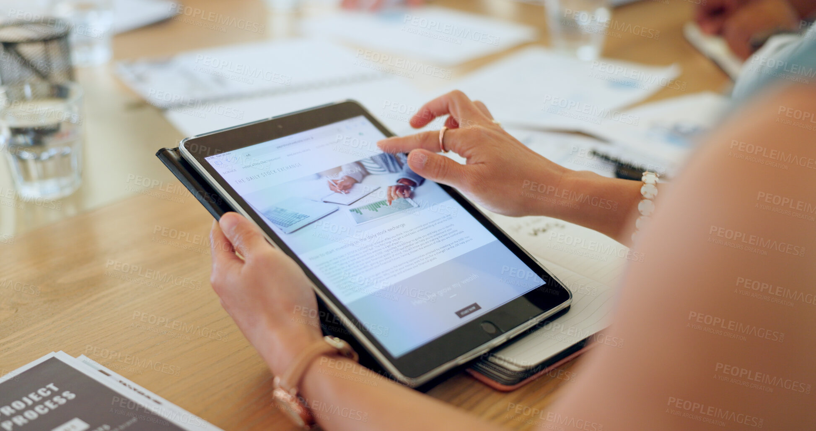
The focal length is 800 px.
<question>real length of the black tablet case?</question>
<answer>0.196 m.</answer>
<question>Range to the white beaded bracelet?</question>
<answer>0.479 m.</answer>
